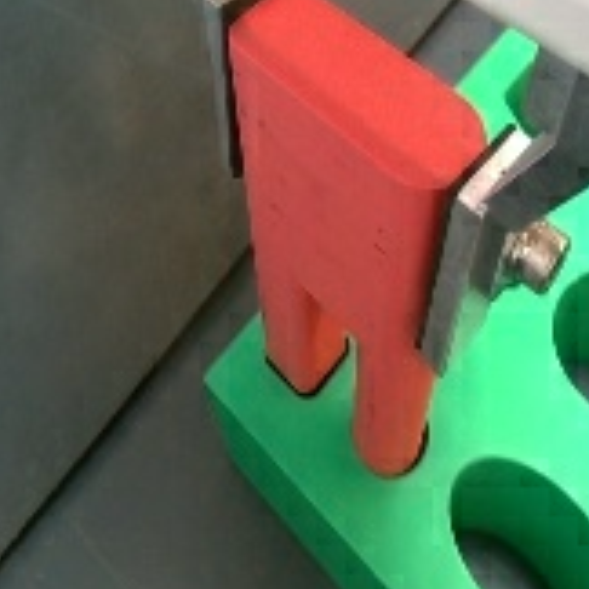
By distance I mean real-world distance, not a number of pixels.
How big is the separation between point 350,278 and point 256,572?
0.124m

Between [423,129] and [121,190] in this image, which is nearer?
[423,129]

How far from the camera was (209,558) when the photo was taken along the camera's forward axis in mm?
230

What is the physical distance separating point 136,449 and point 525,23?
0.740 ft

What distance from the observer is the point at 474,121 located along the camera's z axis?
0.116 metres

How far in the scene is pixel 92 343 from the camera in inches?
10.04

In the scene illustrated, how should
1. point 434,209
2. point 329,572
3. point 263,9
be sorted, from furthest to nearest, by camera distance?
point 329,572 > point 263,9 > point 434,209

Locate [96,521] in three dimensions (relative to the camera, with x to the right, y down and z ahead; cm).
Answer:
(-8.6, 7.4, 24.3)

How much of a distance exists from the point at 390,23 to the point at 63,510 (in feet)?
0.901

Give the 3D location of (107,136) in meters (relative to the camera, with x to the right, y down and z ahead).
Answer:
(-0.084, -0.053, 0.261)

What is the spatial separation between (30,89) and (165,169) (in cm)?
6.2

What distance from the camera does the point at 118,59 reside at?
0.868 feet

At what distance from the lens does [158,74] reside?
0.901 feet

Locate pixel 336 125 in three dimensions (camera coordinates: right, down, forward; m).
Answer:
(0.009, -0.026, 0.120)

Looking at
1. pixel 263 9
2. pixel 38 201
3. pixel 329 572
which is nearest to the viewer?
pixel 263 9

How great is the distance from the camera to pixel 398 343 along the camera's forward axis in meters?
0.142

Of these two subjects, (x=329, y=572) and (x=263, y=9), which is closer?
(x=263, y=9)

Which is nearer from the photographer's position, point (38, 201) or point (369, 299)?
point (369, 299)

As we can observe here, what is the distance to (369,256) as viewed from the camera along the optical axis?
0.429 feet

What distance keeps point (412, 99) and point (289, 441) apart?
0.350 ft

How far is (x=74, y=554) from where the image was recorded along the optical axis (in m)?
0.237

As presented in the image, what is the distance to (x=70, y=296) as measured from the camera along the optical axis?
25.0 centimetres

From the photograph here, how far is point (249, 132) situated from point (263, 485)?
0.393ft
